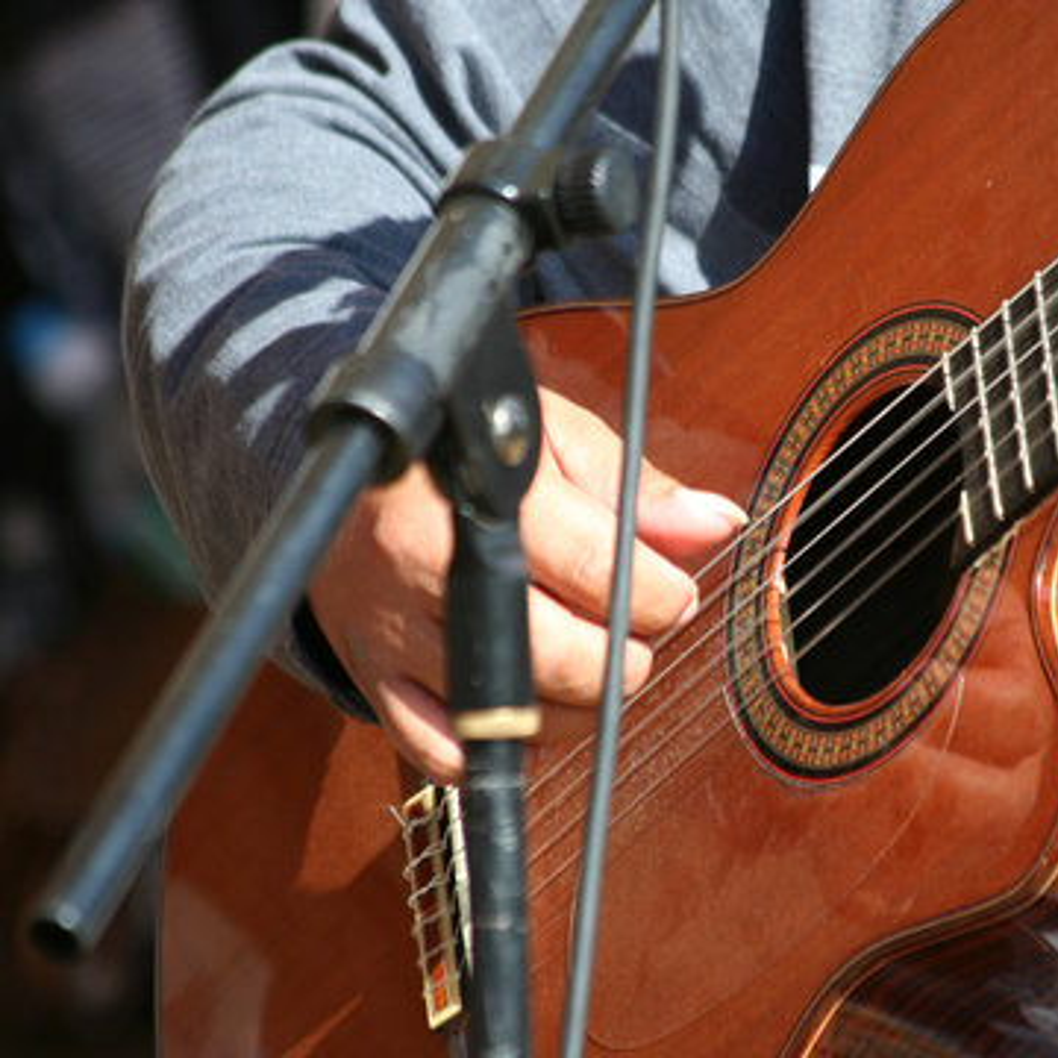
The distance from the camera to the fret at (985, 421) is 73.7 centimeters.
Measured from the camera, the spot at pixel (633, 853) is 80.2 centimeters away.
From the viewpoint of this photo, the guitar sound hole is 77.9 centimeters away.
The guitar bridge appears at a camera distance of 82.8 centimeters.
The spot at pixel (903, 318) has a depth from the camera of 78.9 centimeters.
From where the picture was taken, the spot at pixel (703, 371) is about 84.3 centimeters away.
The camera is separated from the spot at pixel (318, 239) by 87.1 centimeters.
